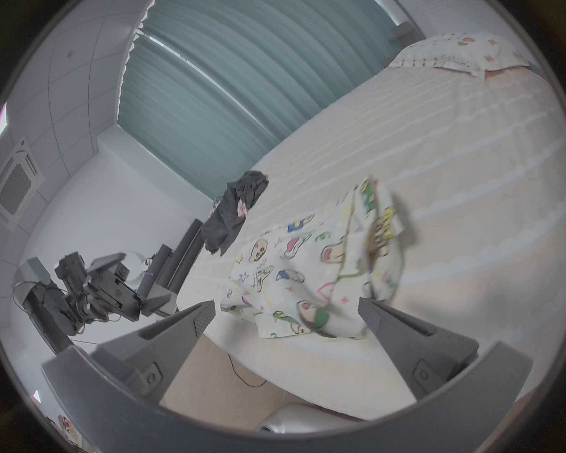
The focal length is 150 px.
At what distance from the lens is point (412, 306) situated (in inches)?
4.13

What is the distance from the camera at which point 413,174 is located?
17.9 centimetres

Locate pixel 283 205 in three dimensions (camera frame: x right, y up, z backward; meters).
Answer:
(0.002, 0.064, -0.441)

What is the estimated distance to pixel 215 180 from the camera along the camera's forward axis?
7.198ft

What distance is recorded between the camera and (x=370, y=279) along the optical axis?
12.8 cm

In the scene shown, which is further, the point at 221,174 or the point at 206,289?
the point at 221,174

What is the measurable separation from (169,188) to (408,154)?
9.282ft

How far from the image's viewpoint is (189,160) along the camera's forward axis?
1973mm

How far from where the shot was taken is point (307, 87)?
1067 millimetres

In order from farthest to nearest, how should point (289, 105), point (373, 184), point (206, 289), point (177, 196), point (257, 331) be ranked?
point (177, 196), point (289, 105), point (206, 289), point (257, 331), point (373, 184)

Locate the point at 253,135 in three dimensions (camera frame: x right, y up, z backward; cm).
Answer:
(-33.2, 102.9, -154.9)

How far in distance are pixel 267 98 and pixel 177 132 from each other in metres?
1.36

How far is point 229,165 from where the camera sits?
76.29 inches

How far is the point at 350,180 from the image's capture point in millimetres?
283

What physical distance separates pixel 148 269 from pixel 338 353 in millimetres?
2443

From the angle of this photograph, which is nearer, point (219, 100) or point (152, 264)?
point (219, 100)

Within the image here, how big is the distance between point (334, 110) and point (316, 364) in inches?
41.61

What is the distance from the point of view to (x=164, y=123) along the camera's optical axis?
1510 mm

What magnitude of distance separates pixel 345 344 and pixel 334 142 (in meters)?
0.52

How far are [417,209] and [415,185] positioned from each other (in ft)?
0.14

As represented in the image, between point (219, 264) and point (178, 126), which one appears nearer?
point (219, 264)

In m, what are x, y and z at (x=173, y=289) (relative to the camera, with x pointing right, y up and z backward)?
(-1.527, -0.864, -1.770)

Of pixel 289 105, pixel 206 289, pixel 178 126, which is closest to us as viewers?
pixel 206 289
